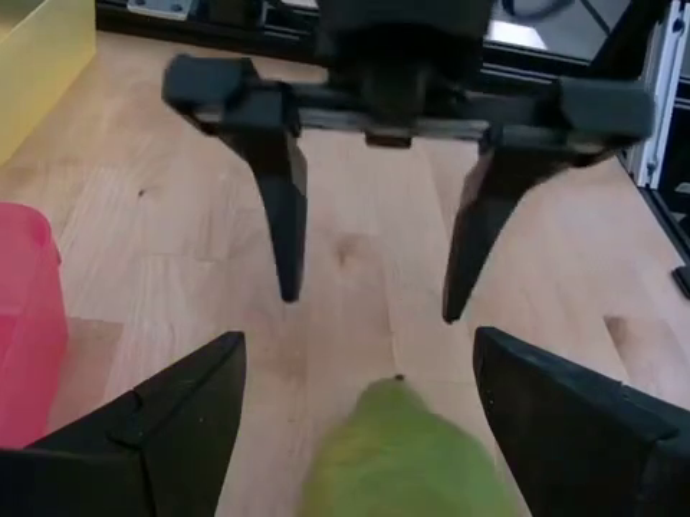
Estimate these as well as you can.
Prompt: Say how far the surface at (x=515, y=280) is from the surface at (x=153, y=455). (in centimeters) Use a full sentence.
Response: A string stretched from the surface at (x=515, y=280) to the surface at (x=153, y=455) would measure 27.9 cm.

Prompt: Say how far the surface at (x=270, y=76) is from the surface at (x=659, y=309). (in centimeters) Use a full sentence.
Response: A string stretched from the surface at (x=270, y=76) to the surface at (x=659, y=309) would measure 33.9 cm.

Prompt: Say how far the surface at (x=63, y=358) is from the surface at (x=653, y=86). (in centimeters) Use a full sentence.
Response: A string stretched from the surface at (x=63, y=358) to the surface at (x=653, y=86) would measure 47.8 cm.

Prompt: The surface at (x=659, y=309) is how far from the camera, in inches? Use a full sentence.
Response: The estimated depth of the surface at (x=659, y=309) from the camera is 12.4 in.

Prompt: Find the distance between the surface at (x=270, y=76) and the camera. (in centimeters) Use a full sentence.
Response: The camera is separated from the surface at (x=270, y=76) by 39.7 cm.

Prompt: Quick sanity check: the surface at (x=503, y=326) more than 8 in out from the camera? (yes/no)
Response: Yes

